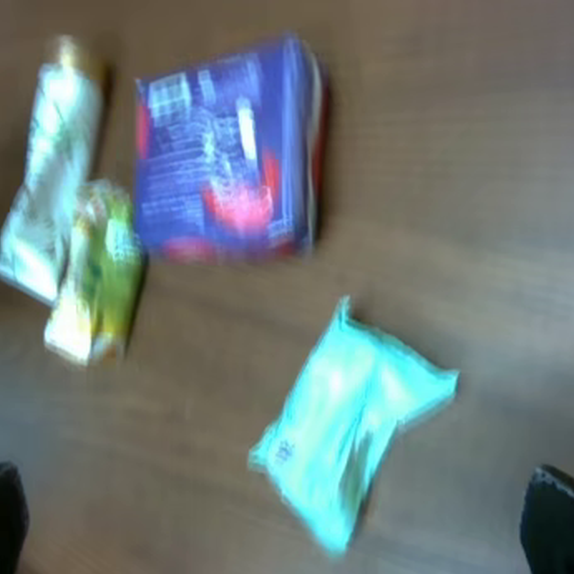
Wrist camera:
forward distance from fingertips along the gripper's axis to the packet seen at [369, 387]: 0.180 meters
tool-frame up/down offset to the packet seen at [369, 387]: 0.100 meters down
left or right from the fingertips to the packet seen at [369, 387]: right
